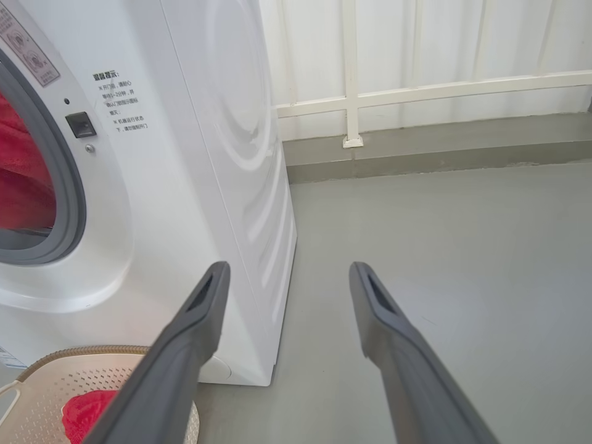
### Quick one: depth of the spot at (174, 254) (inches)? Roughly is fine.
about 13in

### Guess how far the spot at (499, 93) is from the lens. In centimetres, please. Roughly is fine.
about 120cm

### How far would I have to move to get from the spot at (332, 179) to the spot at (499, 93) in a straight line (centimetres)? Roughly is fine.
about 71cm

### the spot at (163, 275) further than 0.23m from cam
yes

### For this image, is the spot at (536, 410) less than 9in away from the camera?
no

